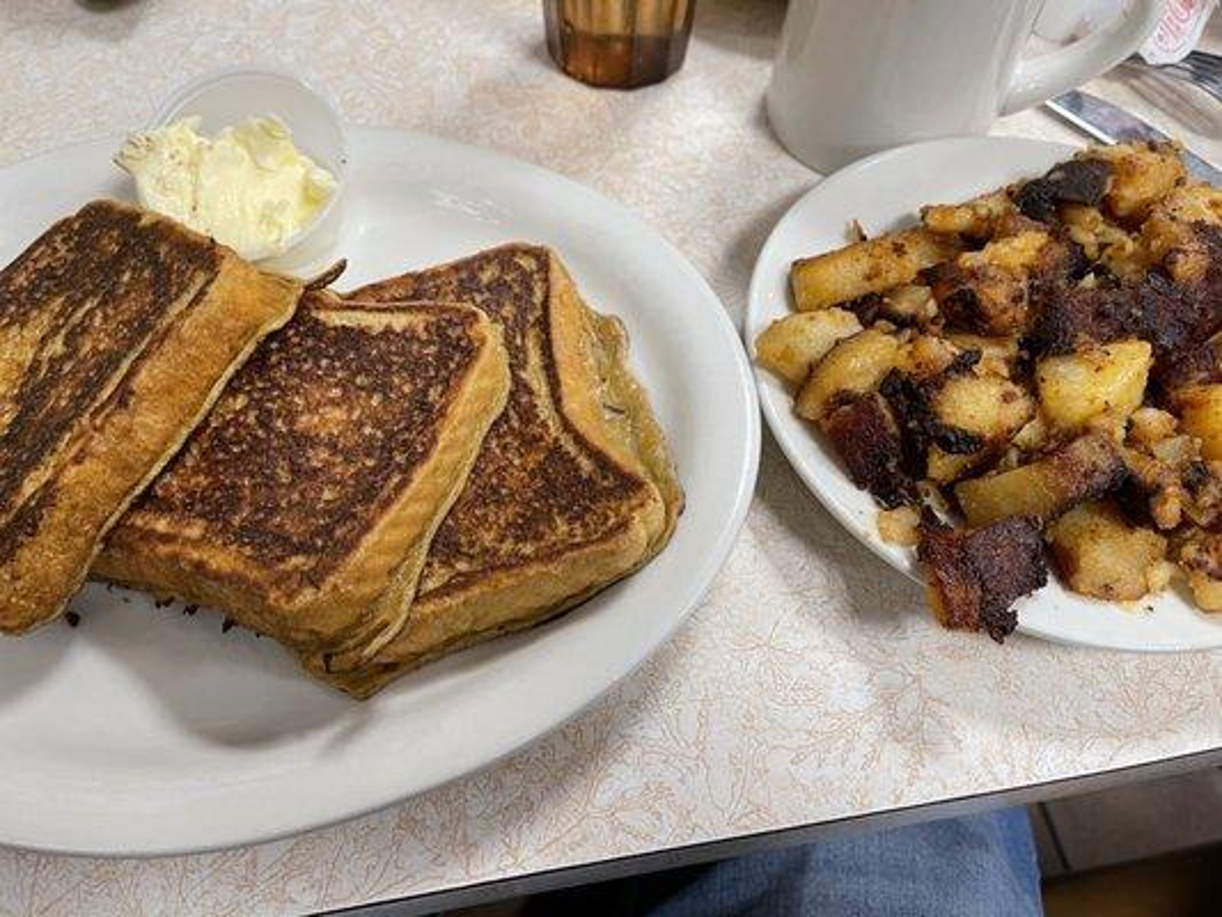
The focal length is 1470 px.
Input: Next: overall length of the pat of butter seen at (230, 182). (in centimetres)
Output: 6.3 cm
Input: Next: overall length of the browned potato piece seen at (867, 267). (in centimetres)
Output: 4.9 cm
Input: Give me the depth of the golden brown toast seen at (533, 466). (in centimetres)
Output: 39.6 cm
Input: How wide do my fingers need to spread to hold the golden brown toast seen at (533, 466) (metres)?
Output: 0.102 m
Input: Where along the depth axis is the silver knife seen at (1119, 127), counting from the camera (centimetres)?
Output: 53.7 cm
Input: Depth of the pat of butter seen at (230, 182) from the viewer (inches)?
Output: 17.3 in
